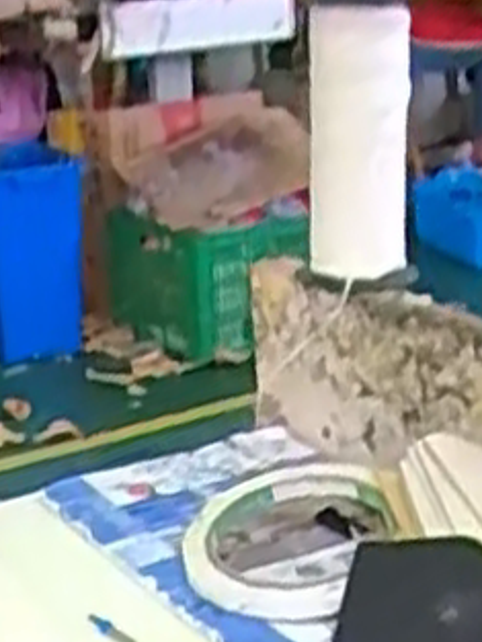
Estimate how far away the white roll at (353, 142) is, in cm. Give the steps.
Endpoints: (360, 4), (360, 283)
True span ≈ 13.6 cm
Apparent span = 283 − 4 = 279 px
Focal length ≈ 1380 px
Distance = focal length × true span / apparent span = 1380 × 13.6 / 279 = 67.3 cm
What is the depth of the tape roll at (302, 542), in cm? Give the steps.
Endpoints: (183, 533), (396, 533)
True span ≈ 9.2 cm
Apparent span = 396 − 183 = 213 px
Distance = focal length × true span / apparent span = 1380 × 9.2 / 213 = 59.6 cm
